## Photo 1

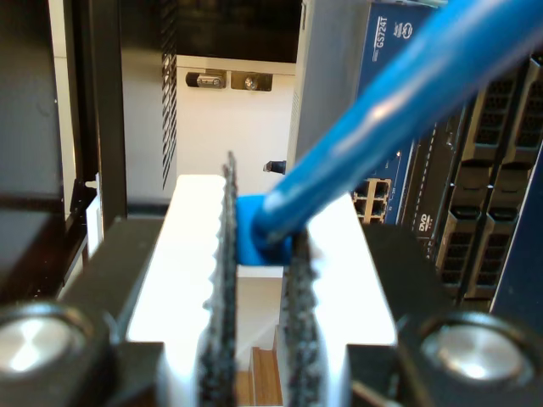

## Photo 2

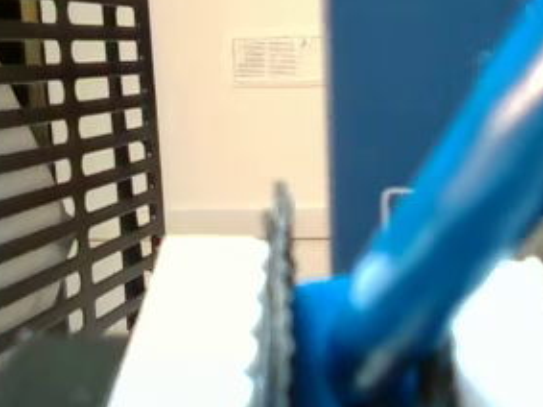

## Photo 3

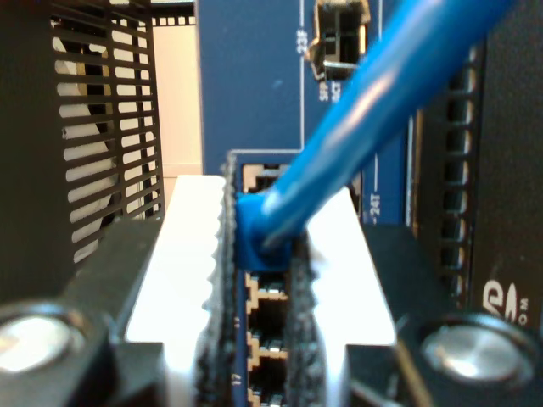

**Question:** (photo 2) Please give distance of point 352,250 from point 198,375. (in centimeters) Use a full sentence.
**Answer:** The distance separating point 352,250 and point 198,375 is roughly 4.4 centimeters.

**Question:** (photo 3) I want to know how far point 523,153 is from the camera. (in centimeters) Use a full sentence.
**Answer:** The distance from the camera to point 523,153 is 9.7 centimeters.

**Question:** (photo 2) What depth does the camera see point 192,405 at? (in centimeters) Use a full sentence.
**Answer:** The picture puts point 192,405 at a depth of 8.6 centimeters.

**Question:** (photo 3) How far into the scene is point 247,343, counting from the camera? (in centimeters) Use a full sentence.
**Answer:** From where the picture was taken, point 247,343 is about 12.4 centimeters away.

